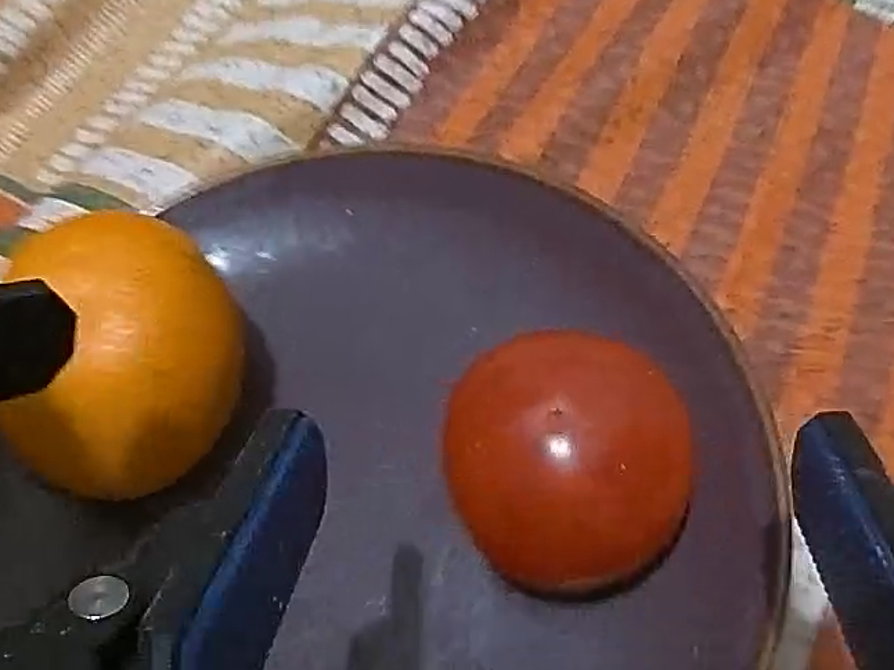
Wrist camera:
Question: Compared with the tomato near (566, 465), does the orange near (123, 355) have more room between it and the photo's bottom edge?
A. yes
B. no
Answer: A

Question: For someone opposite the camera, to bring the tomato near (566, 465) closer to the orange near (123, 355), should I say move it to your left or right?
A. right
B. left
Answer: A

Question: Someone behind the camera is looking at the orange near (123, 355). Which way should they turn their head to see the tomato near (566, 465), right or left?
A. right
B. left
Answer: A

